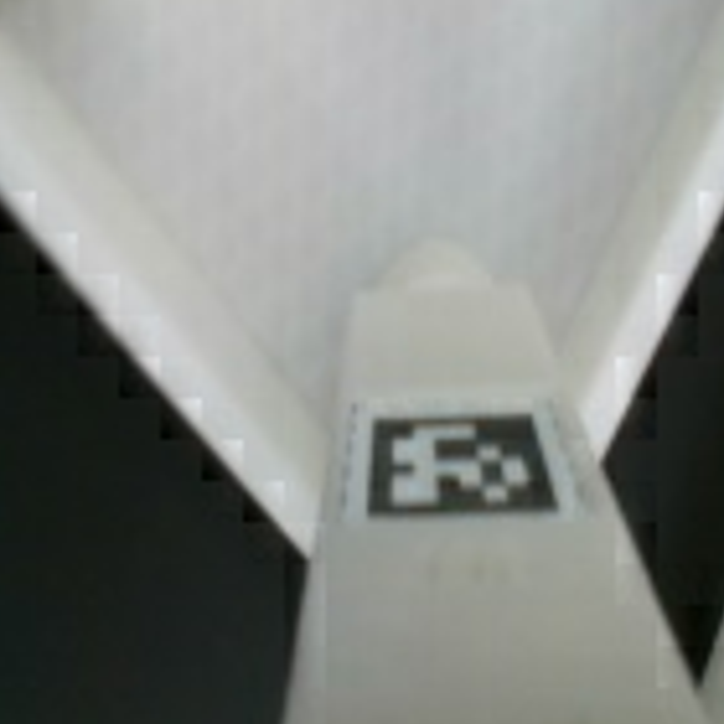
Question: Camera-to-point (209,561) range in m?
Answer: 0.184

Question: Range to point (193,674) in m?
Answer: 0.188

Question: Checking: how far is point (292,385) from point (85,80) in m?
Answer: 0.054

